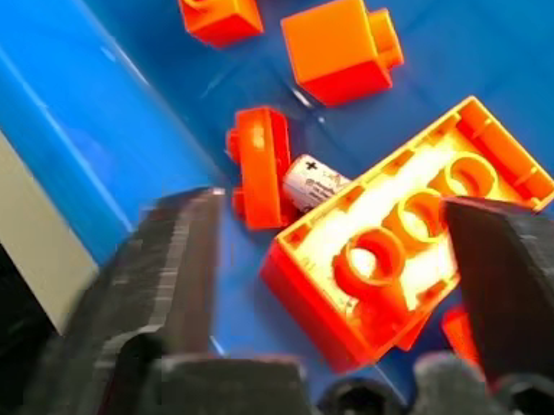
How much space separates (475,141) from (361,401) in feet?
0.308

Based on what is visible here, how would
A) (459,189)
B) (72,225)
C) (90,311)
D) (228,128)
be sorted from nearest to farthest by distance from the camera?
(90,311) → (72,225) → (459,189) → (228,128)

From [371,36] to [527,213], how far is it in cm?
5.8

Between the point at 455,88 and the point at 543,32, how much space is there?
2.6 centimetres

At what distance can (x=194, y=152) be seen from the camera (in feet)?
0.542

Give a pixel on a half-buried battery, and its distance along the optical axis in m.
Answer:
[315, 180], 0.144 m

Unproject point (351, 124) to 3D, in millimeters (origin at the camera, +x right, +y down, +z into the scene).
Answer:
(20, -23, 155)

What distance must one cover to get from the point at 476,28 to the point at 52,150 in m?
0.108

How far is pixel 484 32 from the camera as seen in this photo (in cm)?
14.6

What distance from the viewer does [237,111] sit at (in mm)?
165

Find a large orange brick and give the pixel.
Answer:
(409, 229)

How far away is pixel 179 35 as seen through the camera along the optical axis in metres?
0.170

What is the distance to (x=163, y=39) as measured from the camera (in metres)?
0.171

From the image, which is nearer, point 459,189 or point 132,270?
point 132,270

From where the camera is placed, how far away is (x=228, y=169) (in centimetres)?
16.5

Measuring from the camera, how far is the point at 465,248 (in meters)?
0.111

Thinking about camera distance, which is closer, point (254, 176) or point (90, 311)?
point (90, 311)

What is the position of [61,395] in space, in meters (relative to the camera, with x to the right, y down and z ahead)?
(-0.025, 0.022, 0.066)

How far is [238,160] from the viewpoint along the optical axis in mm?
154
